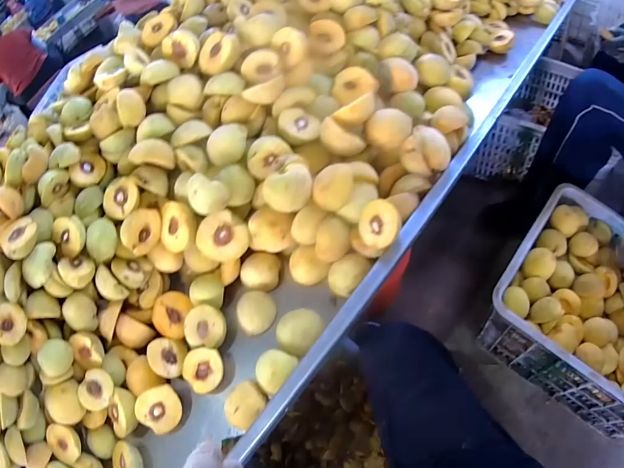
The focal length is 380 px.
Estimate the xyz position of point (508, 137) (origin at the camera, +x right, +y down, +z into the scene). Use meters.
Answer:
(0.508, -0.269, 0.885)

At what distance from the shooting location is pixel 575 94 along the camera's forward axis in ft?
1.90

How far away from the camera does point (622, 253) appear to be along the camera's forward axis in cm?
47.8

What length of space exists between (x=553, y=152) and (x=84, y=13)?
3912 mm

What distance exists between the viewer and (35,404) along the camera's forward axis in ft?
1.41

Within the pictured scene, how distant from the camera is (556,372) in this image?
615mm

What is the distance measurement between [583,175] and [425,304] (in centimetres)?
49.2

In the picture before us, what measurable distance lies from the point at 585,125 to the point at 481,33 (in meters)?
0.31

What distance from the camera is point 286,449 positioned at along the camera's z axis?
0.73 meters

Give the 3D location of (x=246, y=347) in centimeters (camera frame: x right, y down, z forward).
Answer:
(-9.8, 16.5, 53.6)

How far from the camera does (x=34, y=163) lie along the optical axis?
0.48 meters

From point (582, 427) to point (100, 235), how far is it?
41.79 inches

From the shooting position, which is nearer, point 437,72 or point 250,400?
point 250,400

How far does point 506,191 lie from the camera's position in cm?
101.4

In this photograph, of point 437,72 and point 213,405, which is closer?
point 213,405

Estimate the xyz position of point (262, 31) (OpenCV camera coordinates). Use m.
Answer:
(-0.090, -0.342, 0.572)

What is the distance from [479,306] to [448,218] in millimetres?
344

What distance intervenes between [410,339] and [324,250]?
167 millimetres

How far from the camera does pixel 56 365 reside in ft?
1.47

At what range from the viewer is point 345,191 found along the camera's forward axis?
1.634 ft
